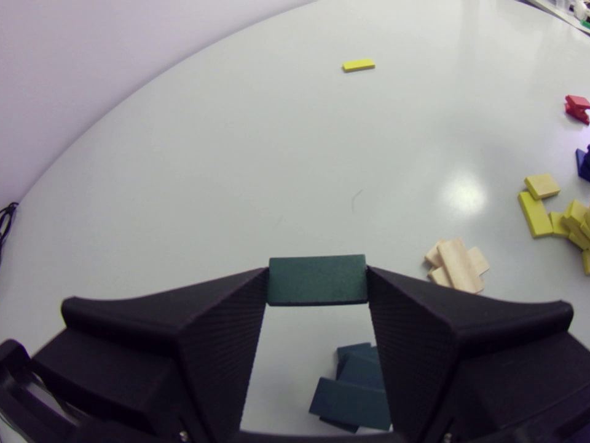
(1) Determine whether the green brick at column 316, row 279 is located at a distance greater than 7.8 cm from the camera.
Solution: Yes
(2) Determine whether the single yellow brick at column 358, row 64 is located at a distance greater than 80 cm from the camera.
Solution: No
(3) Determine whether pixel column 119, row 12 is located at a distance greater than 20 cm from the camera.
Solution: Yes
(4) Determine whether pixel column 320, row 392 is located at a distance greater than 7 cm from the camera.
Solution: Yes
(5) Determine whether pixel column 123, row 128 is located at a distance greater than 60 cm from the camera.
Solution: No
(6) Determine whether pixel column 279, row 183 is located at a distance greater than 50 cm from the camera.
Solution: No
